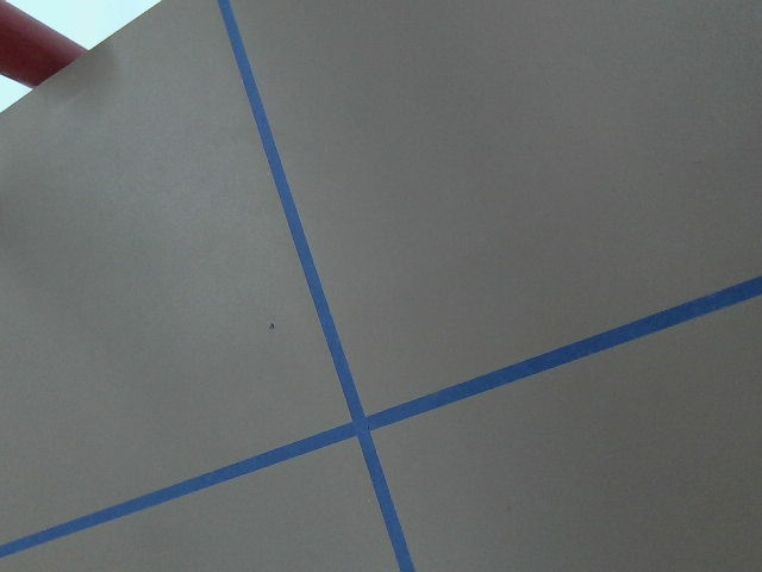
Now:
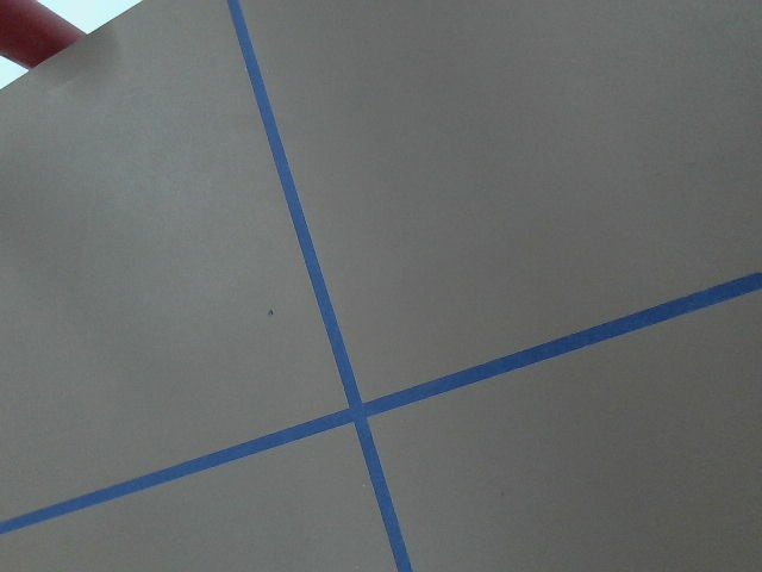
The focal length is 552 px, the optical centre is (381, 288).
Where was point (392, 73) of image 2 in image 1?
[386, 80]
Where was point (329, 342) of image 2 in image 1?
[330, 355]
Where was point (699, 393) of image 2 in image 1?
[709, 402]
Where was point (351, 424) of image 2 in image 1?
[355, 438]
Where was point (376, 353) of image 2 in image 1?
[378, 365]
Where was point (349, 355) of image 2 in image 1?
[351, 368]
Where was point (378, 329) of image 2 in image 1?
[378, 341]
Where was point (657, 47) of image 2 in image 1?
[657, 43]
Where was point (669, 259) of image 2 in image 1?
[675, 263]
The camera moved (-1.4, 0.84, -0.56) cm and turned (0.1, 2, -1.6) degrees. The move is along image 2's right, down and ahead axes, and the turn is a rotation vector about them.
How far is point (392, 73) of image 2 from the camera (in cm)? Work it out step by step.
Same point in image 1: (386, 80)
Lens distortion: small
With the camera's turn undone = (386, 80) rotated by (-0.1, -2, 1.6) degrees = (373, 81)
Parallax in x = 373 - 392 = -19 px
Pixels from centre = 373 - 381 = -8 px
Depth = (focal length · move right - pixels from centre · move ahead) / parallax = (552 · (-1.4) - (-8) · (-0.56)) / (-19) = (-772.8 - 4.48) / (-19) = -777.28 / (-19) = 40.9 cm
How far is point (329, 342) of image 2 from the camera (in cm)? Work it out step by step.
Same point in image 1: (330, 355)
Lens distortion: small
With the camera's turn undone = (330, 355) rotated by (-0.1, -2, 1.6) degrees = (309, 355)
Parallax in x = 309 - 329 = -20 px
Pixels from centre = 309 - 381 = -72 px
Depth = (focal length · move right - pixels from centre · move ahead) / parallax = (552 · (-1.4) - (-72) · (-0.56)) / (-20) = (-772.8 - 40.32) / (-20) = -813.12 / (-20) = 40.7 cm
